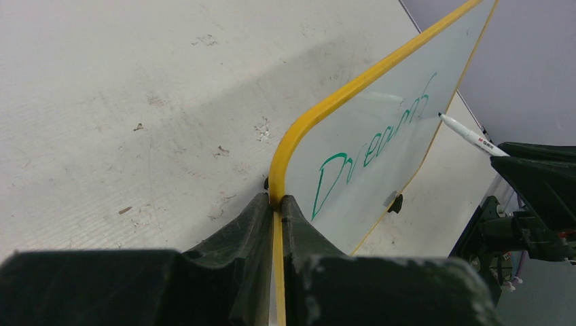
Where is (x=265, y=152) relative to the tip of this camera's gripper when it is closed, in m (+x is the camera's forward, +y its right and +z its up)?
(0.240, -0.023, 0.036)

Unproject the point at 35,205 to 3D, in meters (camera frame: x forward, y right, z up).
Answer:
(0.261, -0.225, -0.035)

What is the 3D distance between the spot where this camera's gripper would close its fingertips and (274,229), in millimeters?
15

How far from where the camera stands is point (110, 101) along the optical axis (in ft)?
1.035

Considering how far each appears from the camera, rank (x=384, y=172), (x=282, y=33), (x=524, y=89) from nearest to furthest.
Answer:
1. (x=384, y=172)
2. (x=282, y=33)
3. (x=524, y=89)

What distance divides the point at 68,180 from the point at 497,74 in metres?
0.859

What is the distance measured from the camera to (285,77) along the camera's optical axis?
445 mm

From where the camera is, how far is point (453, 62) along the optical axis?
0.931 feet

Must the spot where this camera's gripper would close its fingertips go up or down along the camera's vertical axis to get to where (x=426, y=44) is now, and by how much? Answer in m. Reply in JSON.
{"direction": "up", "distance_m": 0.101}

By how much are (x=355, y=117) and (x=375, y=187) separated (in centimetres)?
14.0

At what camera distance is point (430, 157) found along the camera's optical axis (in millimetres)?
565

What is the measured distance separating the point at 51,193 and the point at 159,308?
31.0cm

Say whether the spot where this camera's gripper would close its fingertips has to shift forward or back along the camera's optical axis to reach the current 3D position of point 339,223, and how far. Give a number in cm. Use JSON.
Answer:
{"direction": "forward", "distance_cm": 10.0}

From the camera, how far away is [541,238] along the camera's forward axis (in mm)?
466

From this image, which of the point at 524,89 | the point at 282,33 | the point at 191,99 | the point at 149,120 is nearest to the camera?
the point at 149,120

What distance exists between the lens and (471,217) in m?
0.574

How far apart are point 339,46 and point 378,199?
327 millimetres

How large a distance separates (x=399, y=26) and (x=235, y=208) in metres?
0.568

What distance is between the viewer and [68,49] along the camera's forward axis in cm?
31.0

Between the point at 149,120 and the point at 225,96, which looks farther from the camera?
the point at 225,96

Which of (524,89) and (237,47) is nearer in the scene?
(237,47)

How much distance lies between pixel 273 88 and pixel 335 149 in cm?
28.4

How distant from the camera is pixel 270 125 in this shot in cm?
40.7

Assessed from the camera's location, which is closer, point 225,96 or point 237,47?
point 225,96

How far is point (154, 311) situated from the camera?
0.105 feet

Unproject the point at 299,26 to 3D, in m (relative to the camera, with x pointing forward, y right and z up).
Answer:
(0.494, 0.022, 0.237)

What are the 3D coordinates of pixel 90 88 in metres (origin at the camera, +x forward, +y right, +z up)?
(0.310, -0.209, 0.083)
